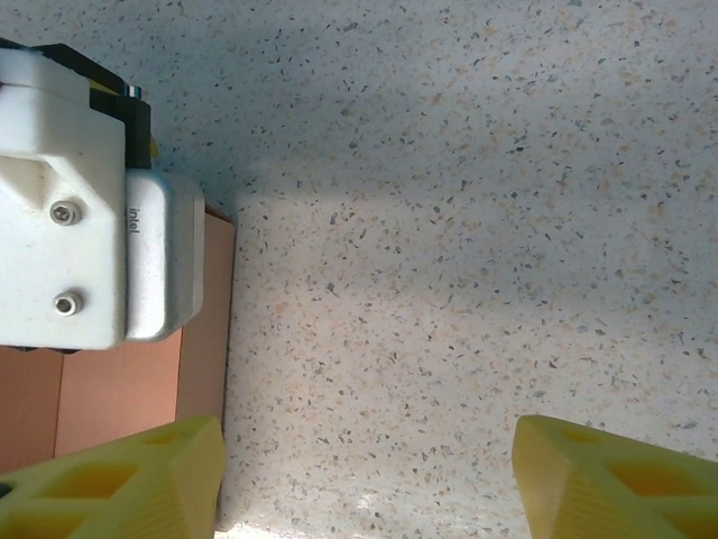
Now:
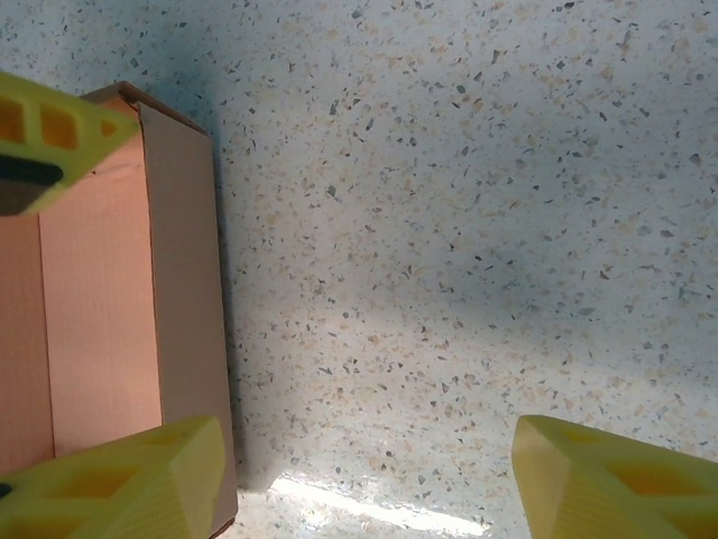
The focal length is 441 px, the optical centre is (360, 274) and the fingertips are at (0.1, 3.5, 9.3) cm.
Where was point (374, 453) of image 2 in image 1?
[364, 514]
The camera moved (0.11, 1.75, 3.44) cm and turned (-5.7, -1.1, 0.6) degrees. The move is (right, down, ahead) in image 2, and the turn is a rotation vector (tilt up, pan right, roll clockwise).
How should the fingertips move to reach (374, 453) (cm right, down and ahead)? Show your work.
In image 1: (364, 514)
Lens distortion: small
Corrected for the turn = (364, 514) rotated by (5.7, 1.1, -0.6) degrees = (374, 460)
Shift in y = 460 - 453 = 7 px, too small to triangulate
Estimated depth ≈ 16.2 cm
Right of the camera = (x - centre x) × depth / focal length = (374 - 360) × 16.2 / 441 = 0.5 cm
Down from the camera = (y - centre y) × depth / focal length = (453 - 274) × 16.2 / 441 = 6.6 cm
From the fingertips = (right, down, depth) - fingertips = (0.5, 6.6, 16.2) - (0.1, 3.5, 9.3) = (0.4, 3.1, 6.9) cm
Between the fingers? no
